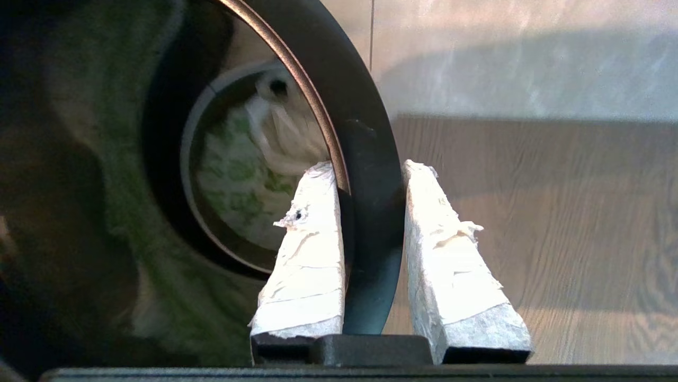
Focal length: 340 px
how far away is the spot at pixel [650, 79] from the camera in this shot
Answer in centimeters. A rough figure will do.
around 56 centimeters

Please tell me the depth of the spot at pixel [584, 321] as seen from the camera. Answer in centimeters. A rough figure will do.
around 64 centimeters

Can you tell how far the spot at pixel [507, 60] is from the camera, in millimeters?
around 573 millimeters

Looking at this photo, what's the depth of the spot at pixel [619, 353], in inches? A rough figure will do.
around 26 inches

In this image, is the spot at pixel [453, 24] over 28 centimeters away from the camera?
yep

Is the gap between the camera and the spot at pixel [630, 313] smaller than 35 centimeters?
nope

